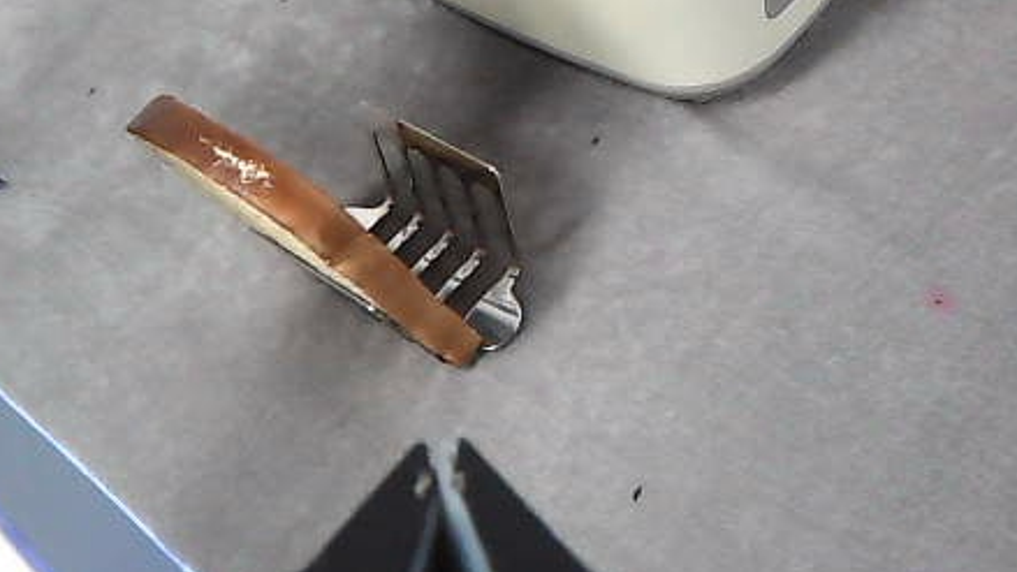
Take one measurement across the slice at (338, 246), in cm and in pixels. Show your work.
Real span ≈ 16.0 cm
Edges: (148, 104), (478, 351)
Apparent span = sqrt((478 - 148)^2 + (351 - 104)^2) = 412 px
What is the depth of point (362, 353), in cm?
45.4
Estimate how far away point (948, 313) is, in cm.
38.4
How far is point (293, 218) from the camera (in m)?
0.327
